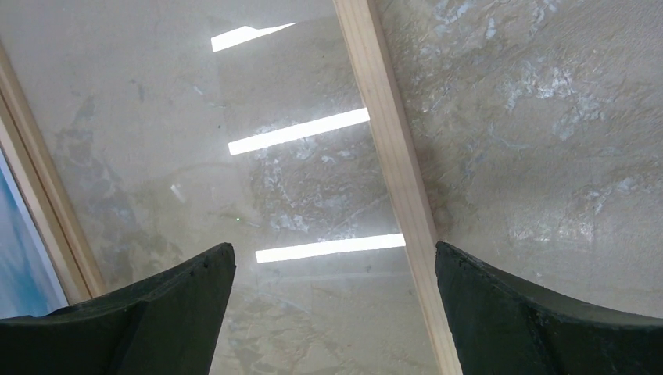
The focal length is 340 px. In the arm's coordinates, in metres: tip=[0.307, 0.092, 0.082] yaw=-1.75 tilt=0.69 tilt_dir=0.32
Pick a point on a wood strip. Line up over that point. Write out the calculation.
Wood strip: at (413, 198)
Spot straight below the gripper: (374, 212)
Offset right in the image ≈ 0.023 m
Offset up in the image ≈ 0.011 m
Image right, in the arm's axes = (cos(yaw), sin(yaw)) = (cos(-1.75), sin(-1.75)) = (-0.178, -0.984)
Image up, in the arm's axes = (-sin(yaw), cos(yaw)) = (0.984, -0.178)
Move = offset right · image right + offset up · image up = 0.023 · (-0.178, -0.984) + 0.011 · (0.984, -0.178) = (0.007, -0.025) m
Goal = tip + move = (0.307, 0.092) + (0.007, -0.025) = (0.314, 0.067) m
Length of the move = √(0.007² + (-0.025)²) = 0.026 m
Already lined up (within 0.02 m)? 0.026 ≥ 0.02, so no
